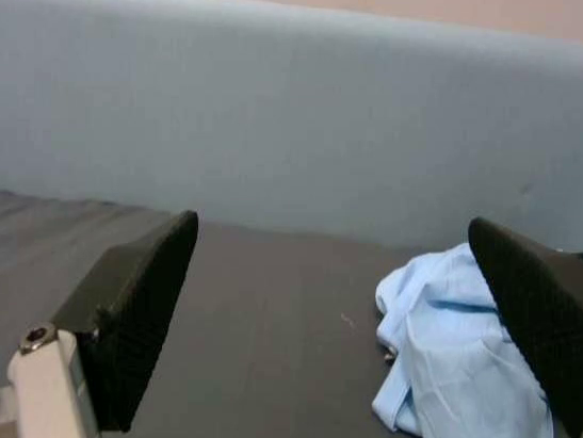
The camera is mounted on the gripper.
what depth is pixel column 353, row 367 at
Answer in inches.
About 18.6 inches.
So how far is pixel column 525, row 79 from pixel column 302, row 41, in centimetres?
About 47.0 centimetres.
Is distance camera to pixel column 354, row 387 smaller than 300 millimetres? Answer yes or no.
No.
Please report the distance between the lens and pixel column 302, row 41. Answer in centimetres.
About 72.4 centimetres.
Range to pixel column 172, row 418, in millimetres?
About 402 millimetres.
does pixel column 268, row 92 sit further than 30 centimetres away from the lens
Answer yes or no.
Yes.
